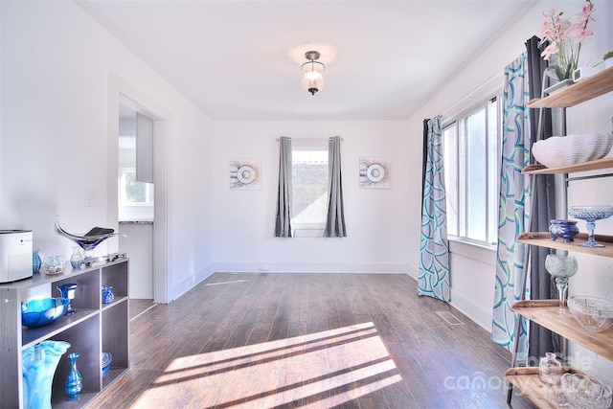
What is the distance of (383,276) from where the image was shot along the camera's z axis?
15.4 feet

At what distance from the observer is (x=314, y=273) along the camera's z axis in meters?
4.86

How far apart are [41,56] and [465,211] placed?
3.80 metres

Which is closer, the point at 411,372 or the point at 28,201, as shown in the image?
the point at 28,201

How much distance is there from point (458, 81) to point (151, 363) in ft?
12.5

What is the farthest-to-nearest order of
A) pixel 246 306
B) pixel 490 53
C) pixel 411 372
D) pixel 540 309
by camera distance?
pixel 246 306, pixel 490 53, pixel 411 372, pixel 540 309

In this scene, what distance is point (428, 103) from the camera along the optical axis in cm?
401

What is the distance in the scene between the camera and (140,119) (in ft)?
11.2

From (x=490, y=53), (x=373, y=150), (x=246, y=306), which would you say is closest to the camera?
(x=490, y=53)

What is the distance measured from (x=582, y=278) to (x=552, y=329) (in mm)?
537

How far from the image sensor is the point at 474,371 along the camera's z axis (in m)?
2.02

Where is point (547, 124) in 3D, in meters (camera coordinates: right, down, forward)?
(1.52, -0.51, 1.88)

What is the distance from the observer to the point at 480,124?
299 cm

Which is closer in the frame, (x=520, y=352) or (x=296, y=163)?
(x=520, y=352)

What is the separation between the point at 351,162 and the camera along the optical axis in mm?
4949

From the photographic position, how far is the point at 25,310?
4.89 ft

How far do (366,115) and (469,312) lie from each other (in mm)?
3116

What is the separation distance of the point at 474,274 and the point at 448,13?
2.33 meters

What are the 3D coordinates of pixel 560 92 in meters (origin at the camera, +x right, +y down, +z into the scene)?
(1.24, -0.55, 1.46)

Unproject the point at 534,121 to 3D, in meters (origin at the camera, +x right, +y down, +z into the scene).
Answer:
(1.47, -0.54, 1.92)

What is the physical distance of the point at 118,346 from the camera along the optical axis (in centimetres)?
205

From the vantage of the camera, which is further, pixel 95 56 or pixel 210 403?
pixel 95 56

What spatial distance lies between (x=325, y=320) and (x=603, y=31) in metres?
2.85
